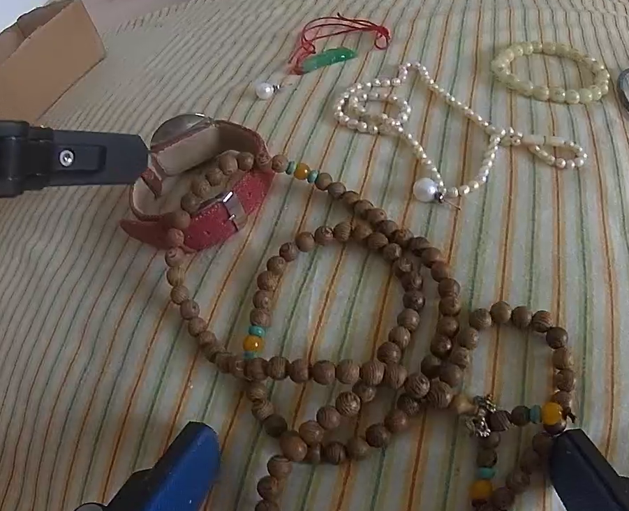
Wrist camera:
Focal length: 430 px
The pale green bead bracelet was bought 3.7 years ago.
- How far apart are the red-strapped watch seen at (208, 223) and the single pearl seen at (264, 90) in real space, point to point?
- About 8.9 centimeters, straight-line.
- Depth estimate for the spot at (565, 329), please.
- 11.3 centimeters or so.
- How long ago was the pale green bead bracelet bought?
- The pale green bead bracelet was bought 3.7 years ago.
- Which of the spot at (627, 132) and the spot at (578, 405) is at the greater distance from the camera?
- The spot at (627, 132), it's more distant.
- which one is more distant the red-strapped watch seen at (208, 223) or the single pearl seen at (264, 90)
- It's the single pearl.
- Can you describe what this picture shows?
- Gripper jaws are over a striped cloth with a long string of brown wooden beads, a watch with a red strap, a pearl necklace, a pale green bead bracelet and a green pendant on a red cord.
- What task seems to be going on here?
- Picking up or sorting jewelry
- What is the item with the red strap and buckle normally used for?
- Telling the time
